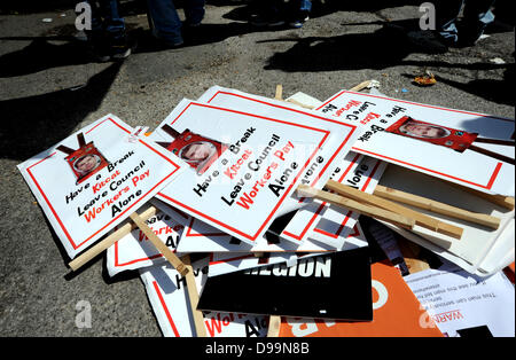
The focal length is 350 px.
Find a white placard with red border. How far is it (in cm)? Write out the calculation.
Position in the image: (241, 164)
Endpoints: (158, 194), (356, 134)
Apparent size = √((356 − 158)² + (194 − 134)²) = 207 px
Actual size ≈ 58.7 cm
Depth = focal length × actual size / apparent size = 350 × 58.7 / 207 = 99.3 cm
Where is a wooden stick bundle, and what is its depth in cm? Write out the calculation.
Position in the image: (396, 209)
Endpoints: (326, 184), (461, 234)
Apparent size = √((461 − 326)² + (234 − 184)²) = 144 px
Actual size ≈ 34.6 cm
Depth = focal length × actual size / apparent size = 350 × 34.6 / 144 = 84.1 cm
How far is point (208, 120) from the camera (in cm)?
119.4
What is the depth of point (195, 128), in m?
1.19
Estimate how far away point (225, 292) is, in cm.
87.1
